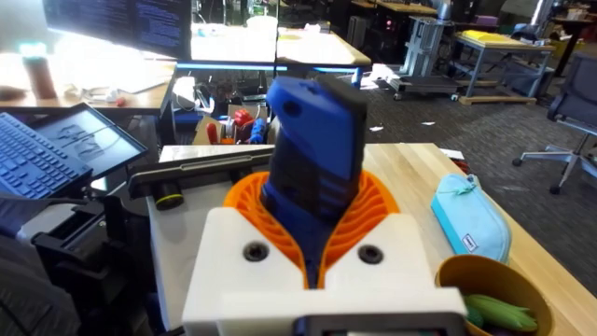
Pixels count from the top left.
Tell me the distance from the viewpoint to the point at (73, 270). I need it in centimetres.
31.2 cm
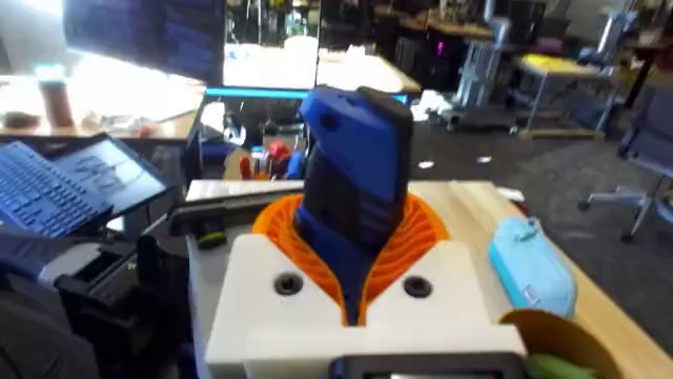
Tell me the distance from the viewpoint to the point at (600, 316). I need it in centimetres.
68.0 cm
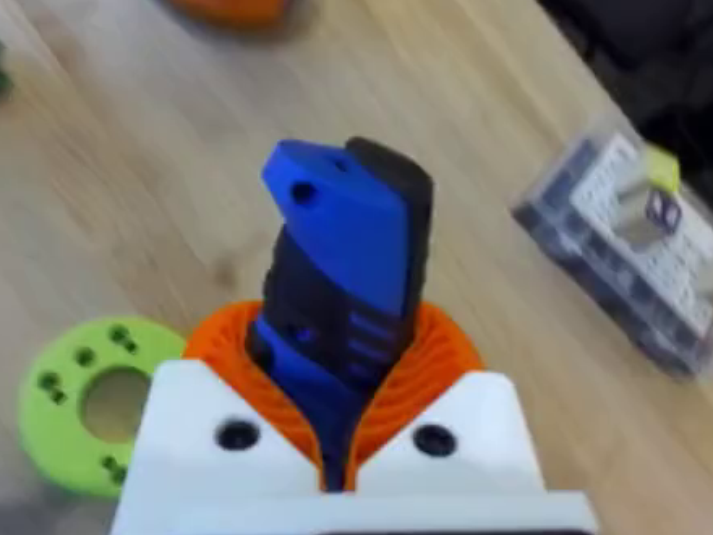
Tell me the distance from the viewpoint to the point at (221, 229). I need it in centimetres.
37.4 cm
